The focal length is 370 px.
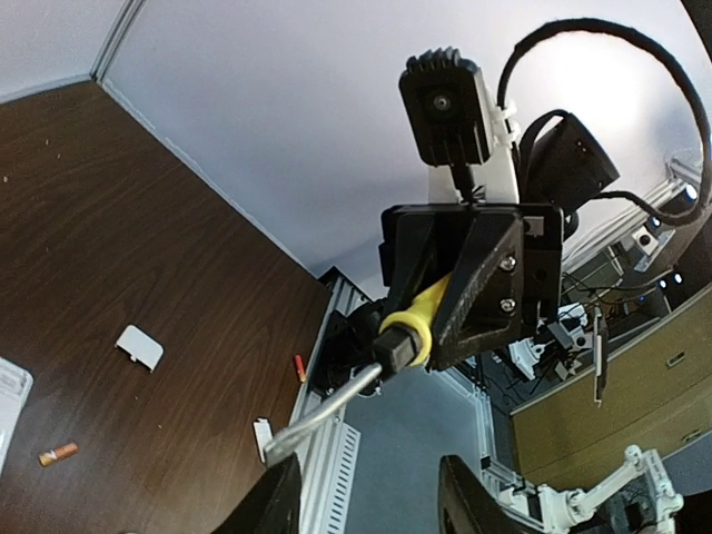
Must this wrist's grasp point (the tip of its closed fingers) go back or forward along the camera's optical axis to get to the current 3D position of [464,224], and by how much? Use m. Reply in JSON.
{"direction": "forward", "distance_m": 0.082}

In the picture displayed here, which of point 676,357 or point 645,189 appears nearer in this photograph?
point 645,189

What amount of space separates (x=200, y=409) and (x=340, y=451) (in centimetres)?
22.6

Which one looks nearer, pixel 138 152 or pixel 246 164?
pixel 138 152

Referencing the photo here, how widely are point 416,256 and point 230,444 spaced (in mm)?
383

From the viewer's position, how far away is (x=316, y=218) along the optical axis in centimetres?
74.5

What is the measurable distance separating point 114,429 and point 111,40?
0.74 metres

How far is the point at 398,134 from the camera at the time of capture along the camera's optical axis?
0.64 meters

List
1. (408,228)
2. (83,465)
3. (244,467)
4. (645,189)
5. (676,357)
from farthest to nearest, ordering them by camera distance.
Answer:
(676,357) > (645,189) > (244,467) > (83,465) > (408,228)

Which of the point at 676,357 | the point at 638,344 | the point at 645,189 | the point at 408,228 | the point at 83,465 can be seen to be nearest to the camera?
the point at 408,228

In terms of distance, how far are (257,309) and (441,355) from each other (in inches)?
19.84

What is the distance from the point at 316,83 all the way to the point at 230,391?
0.52m

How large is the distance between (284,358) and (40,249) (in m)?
0.39

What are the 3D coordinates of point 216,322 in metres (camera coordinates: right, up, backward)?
(-0.217, -0.064, -0.511)

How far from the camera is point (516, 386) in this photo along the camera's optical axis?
3230 millimetres

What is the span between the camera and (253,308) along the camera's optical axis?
22.82 inches

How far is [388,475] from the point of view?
56.6 cm

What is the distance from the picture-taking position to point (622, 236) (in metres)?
0.65

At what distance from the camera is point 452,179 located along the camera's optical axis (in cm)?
18.3

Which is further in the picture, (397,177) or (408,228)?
(397,177)

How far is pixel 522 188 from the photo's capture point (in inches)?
9.08

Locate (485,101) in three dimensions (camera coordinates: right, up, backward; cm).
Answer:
(5.2, 7.7, -14.7)

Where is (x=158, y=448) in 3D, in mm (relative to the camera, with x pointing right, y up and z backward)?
(-229, -189, -341)

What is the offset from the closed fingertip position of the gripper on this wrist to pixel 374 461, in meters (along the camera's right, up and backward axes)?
(0.012, -0.247, -0.472)

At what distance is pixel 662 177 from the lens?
584 mm

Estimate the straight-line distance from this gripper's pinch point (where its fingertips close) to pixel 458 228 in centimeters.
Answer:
12.2

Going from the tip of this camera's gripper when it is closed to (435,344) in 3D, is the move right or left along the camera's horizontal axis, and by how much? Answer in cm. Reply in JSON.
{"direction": "right", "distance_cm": 2.2}
